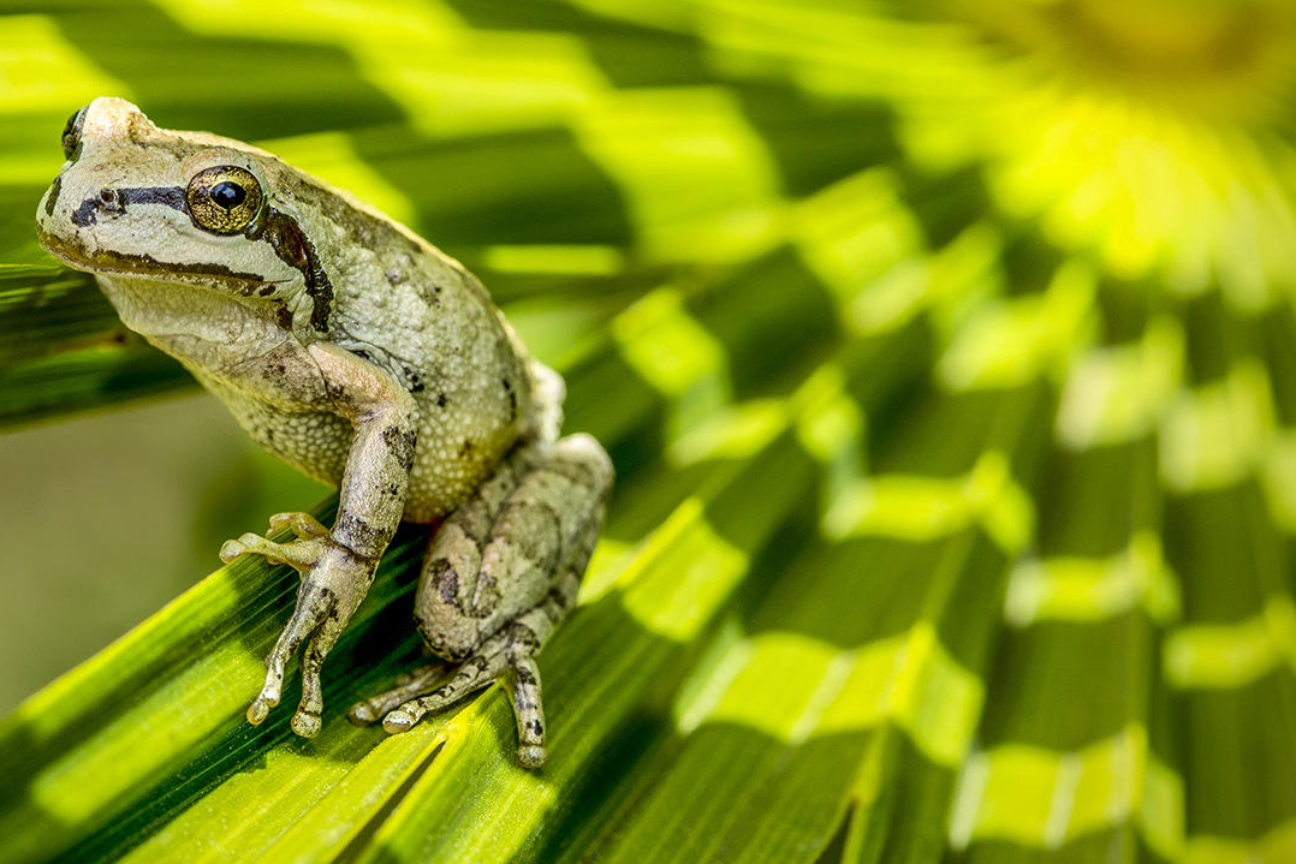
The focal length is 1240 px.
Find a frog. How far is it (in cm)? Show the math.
Location: (346, 399)
Edge pixels: (102, 97), (541, 762)
Apparent span = √((541 − 102)² + (762 − 97)²) = 797 px
True span ≈ 3.7 cm
Depth = focal length × true span ÷ apparent span = 1240 × 3.7 ÷ 797 = 5.8 cm
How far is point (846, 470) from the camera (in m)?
0.065
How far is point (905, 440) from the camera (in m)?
0.067
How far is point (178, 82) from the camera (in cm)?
6.1
